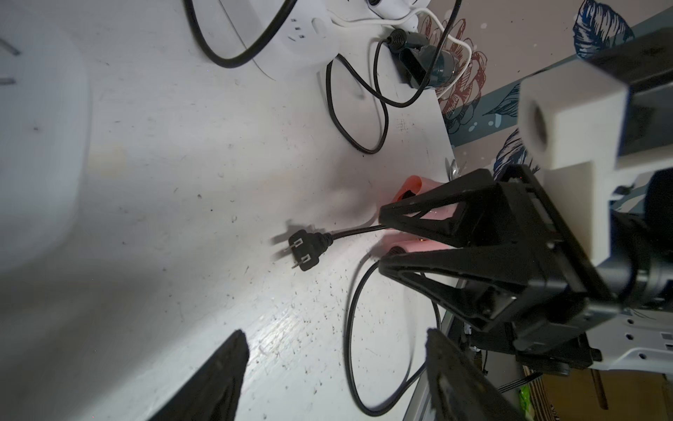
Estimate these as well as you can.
If I want the jaws centered on the white power strip at column 302, row 47 vertically in the wrist view, how far up or down do I go? Give it in centimetres. up 10.9 cm
to reach the white power strip at column 302, row 47 do the jaws go right? Return a boolean. false
How far away from the viewer does the white power strip at column 302, row 47 sit? Give it in centimetres. 19.6 cm
Give the horizontal offset in the image from the fingertips to the plug at column 309, row 244. Give it in centimetres. left 1.9 cm
